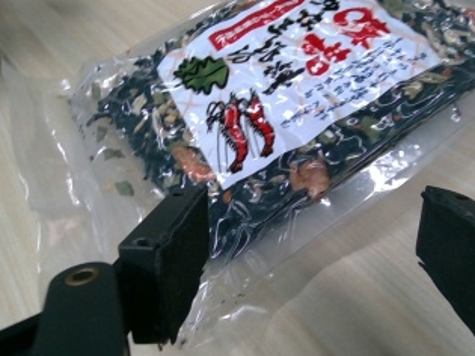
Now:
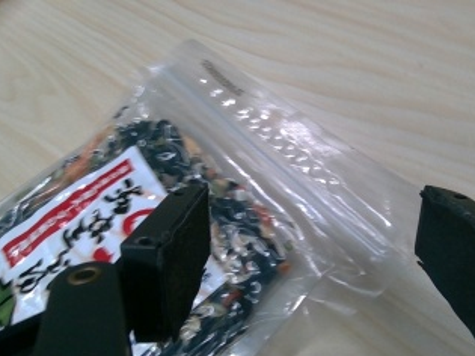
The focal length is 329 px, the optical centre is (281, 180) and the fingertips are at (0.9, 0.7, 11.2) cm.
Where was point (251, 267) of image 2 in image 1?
[466, 54]
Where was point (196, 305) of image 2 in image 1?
[418, 72]
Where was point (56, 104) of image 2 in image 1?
out of view
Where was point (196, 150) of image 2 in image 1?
out of view
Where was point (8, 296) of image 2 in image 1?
[219, 67]
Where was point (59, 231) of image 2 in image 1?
[264, 26]
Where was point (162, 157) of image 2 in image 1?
out of view
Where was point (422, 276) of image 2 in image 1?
out of view
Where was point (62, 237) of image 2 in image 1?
[268, 30]
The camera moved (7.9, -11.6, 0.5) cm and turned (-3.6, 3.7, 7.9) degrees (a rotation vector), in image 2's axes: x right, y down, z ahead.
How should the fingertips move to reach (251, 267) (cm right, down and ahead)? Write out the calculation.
In image 1: (466, 54)
Lens distortion: small
Without the rotation = (466, 54) rotated by (3.6, -3.7, -7.9) degrees = (424, 11)
Shift in y = 11 − 267 = -256 px
Pixels from centre = 11 − 180 = -169 px
Depth = (focal length × move down − pixels from centre × move ahead) ÷ shift = (329 × (-11.6) − (-169) × 0.5) ÷ (-256) = (-3816.4 − (-84.5)) ÷ (-256) = -3731.9 ÷ (-256) = 14.6 cm
Right of the camera = (x − centre x) × depth ÷ focal length = (251 − 281) × 14.6 ÷ 329 = -1.3 cm
Down from the camera = (y − centre y) × depth ÷ focal length = (267 − 180) × 14.6 ÷ 329 = 3.9 cm
Offset = (right, down, depth) − fingertips = (-1.3, 3.9, 14.6) − (0.9, 0.7, 11.2) = (-2.2, 3.2, 3.4) cm
If I closed now, would that point be between the fingertips? no
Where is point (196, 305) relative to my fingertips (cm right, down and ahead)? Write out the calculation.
In image 1: (418, 72)
Lens distortion: small
Without the rotation = (418, 72) rotated by (3.6, -3.7, -7.9) degrees = (379, 35)
Shift in y = 35 − 305 = -270 px
Pixels from centre = 35 − 180 = -145 px
Depth = (focal length × move down − pixels from centre × move ahead) ÷ shift = (329 × (-11.6) − (-145) × 0.5) ÷ (-270) = (-3816.4 − (-72.5)) ÷ (-270) = -3743.9 ÷ (-270) = 13.9 cm
Right of the camera = (x − centre x) × depth ÷ focal length = (196 − 281) × 13.9 ÷ 329 = -3.6 cm
Down from the camera = (y − centre y) × depth ÷ focal length = (305 − 180) × 13.9 ÷ 329 = 5.3 cm
Offset = (right, down, depth) − fingertips = (-3.6, 5.3, 13.9) − (0.9, 0.7, 11.2) = (-4.5, 4.6, 2.7) cm
If I closed now, would that point be between the fingertips? no
